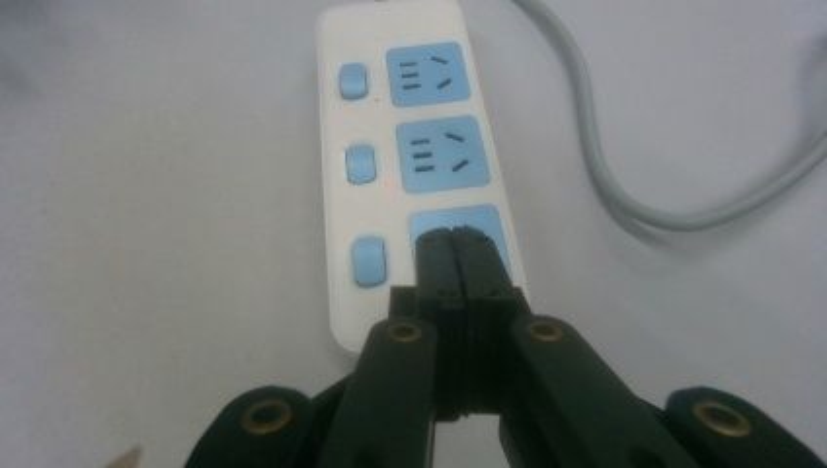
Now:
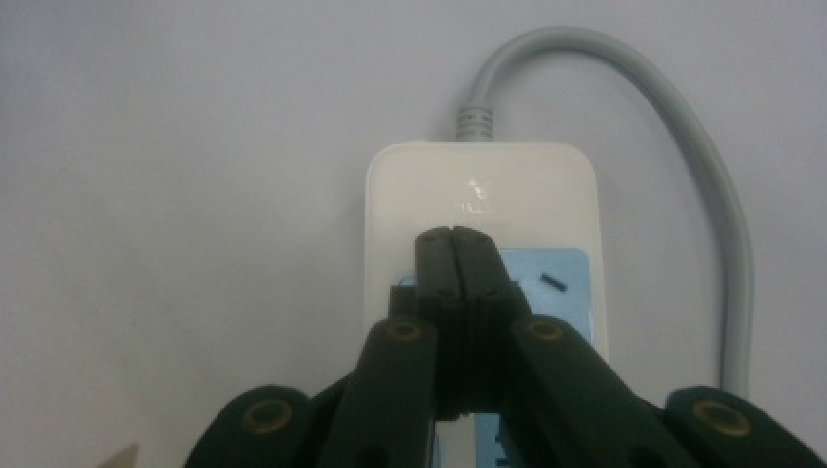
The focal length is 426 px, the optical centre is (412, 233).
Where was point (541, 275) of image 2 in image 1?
[431, 58]
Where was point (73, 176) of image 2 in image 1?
[117, 78]
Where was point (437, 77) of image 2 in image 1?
[364, 0]
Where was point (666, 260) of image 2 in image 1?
[532, 78]
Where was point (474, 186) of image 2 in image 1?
[384, 20]
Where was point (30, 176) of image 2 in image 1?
[87, 81]
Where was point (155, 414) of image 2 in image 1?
[174, 210]
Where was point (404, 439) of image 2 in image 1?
on the gripper
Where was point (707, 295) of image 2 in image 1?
[564, 94]
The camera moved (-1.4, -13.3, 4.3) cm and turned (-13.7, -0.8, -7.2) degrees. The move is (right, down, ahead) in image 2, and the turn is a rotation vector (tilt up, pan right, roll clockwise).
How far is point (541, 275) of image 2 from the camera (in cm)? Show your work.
Match in image 1: (431, 58)
Lens distortion: small
Corrected for the turn = (431, 58) rotated by (13.7, 0.8, 7.2) degrees = (472, -72)
Shift in y = -72 - 275 = -347 px
Pixels from centre = -72 - 233 = -305 px
Depth = (focal length * move down - pixels from centre * move ahead) / shift = (426 * (-13.3) - (-305) * 4.3) / (-347) = (-5665.8 - (-1311.5)) / (-347) = -4354.3 / (-347) = 12.5 cm
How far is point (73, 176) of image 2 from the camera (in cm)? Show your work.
Match in image 1: (117, 78)
Lens distortion: small
Corrected for the turn = (117, 78) rotated by (13.7, 0.8, 7.2) degrees = (116, -91)
Shift in y = -91 - 176 = -267 px
Pixels from centre = -91 - 233 = -324 px
Depth = (focal length * move down - pixels from centre * move ahead) / shift = (426 * (-13.3) - (-324) * 4.3) / (-267) = (-5665.8 - (-1393.2)) / (-267) = -4272.6 / (-267) = 16.0 cm
